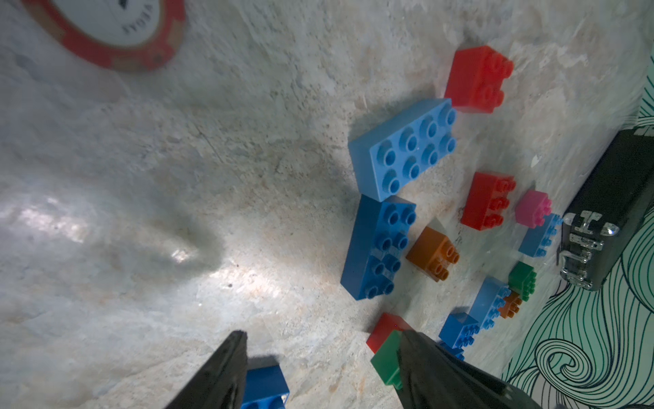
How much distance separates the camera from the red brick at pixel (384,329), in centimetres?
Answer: 20 cm.
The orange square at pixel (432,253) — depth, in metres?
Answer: 0.19 m.
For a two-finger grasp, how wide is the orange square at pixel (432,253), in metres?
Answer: 0.03 m.
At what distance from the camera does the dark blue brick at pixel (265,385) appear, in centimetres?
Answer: 14 cm.
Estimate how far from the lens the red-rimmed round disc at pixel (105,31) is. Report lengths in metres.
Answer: 0.07 m.
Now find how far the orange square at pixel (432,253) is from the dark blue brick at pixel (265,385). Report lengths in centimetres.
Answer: 15 cm.
